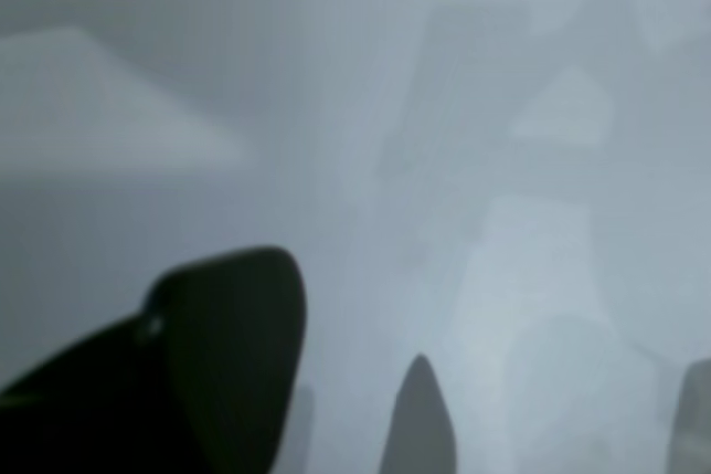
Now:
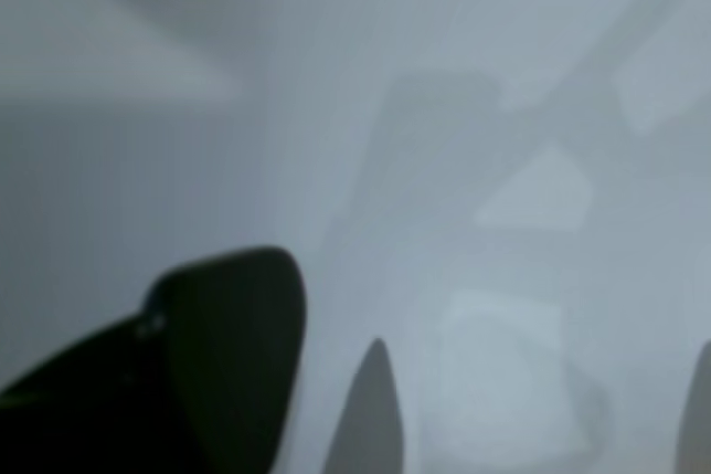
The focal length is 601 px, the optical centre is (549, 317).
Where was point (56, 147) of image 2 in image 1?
[84, 218]
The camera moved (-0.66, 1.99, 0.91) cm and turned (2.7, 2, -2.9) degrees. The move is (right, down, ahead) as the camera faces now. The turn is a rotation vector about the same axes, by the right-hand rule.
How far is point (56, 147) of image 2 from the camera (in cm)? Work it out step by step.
Same point in image 1: (84, 218)
Lens distortion: small
Corrected for the turn = (84, 218) rotated by (-2.7, -2, 2.9) degrees = (58, 220)
Disparity in y = 220 - 147 = 73 px
Pixels from centre = 220 - 317 = -97 px
Depth = (focal length · move down - pixels from centre · move ahead) / disparity = (601 · 1.99 - (-97) · 0.91) / 73 = (1195.99 - (-88.27)) / 73 = 1284.26 / 73 = 17.6 cm
